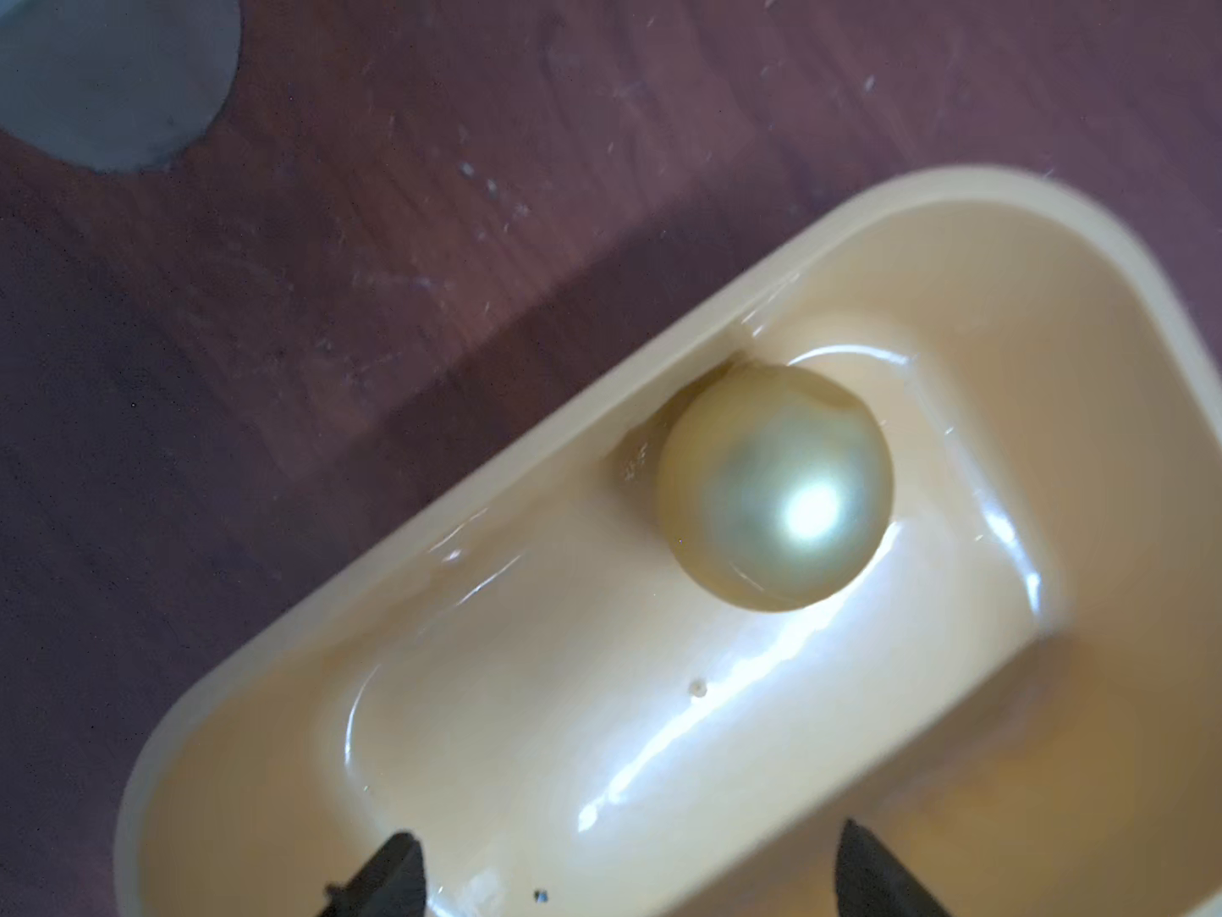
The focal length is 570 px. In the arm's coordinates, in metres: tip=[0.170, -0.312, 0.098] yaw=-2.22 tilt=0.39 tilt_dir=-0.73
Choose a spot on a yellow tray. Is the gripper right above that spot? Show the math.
Yellow tray: at (1153, 792)
Going straight down, the gripper lands at: (625, 674)
Offset right in the picture: about 0.131 m
Offset up in the picture: about -0.016 m
Picture right, in the arm's axes = (cos(yaw), sin(yaw)) = (cos(-2.22), sin(-2.22)) = (-0.605, -0.797)
Picture up, in the arm's axes = (-sin(yaw), cos(yaw)) = (0.797, -0.605)
Move = offset right * picture right + offset up * picture up = 0.131 * (-0.605, -0.797) + (-0.016) * (0.797, -0.605) = (-0.092, -0.095) m
Goal = tip + move = (0.170, -0.312) + (-0.092, -0.095) = (0.078, -0.407) m
Distance to move = sqrt((-0.092)^2 + (-0.095)^2) = 0.132 m
Lined up (within 0.02 m)? 0.132 >= 0.02, so no
